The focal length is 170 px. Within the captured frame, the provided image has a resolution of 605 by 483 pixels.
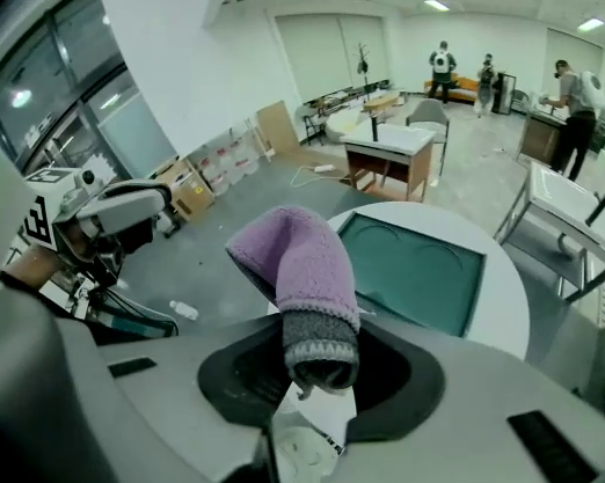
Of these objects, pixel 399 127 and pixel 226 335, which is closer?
pixel 226 335

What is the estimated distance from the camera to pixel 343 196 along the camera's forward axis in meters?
1.490

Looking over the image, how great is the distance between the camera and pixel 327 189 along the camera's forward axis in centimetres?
163.2

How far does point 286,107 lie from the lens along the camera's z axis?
108.68 inches

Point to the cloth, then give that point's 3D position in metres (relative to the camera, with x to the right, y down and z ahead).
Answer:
(294, 264), at (-0.004, 0.012, 0.093)

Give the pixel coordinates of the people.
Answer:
[442,61]

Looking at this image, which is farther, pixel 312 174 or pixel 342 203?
pixel 312 174

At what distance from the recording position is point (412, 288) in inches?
8.43

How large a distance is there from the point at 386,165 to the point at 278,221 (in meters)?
1.447

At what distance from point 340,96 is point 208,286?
12.755 feet

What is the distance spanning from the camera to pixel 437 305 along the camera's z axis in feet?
0.608

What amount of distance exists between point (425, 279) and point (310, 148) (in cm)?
334.9

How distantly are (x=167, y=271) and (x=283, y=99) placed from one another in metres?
3.279

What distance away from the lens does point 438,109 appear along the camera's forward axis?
1301mm

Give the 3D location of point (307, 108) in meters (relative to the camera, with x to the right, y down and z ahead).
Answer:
(0.043, -2.595, 2.880)

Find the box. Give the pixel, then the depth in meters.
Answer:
(420,264), 0.227 meters

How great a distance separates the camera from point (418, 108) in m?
1.430

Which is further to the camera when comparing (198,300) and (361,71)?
(361,71)

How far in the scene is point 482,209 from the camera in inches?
45.75

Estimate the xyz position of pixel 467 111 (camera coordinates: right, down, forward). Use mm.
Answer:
(3737, -2966, 2335)
